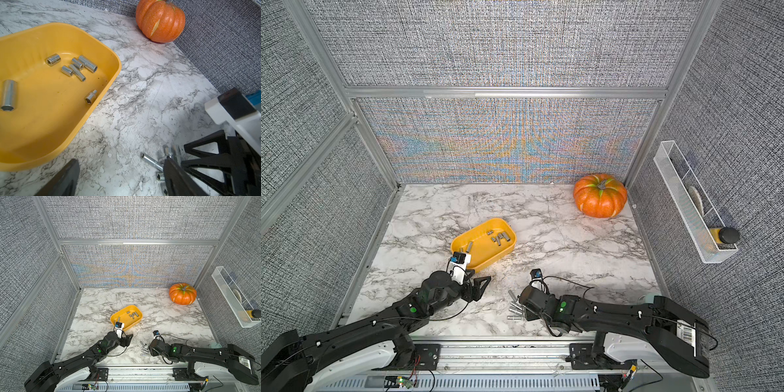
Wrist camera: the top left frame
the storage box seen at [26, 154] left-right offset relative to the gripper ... Left: 124 mm
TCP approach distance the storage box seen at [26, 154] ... 39 mm
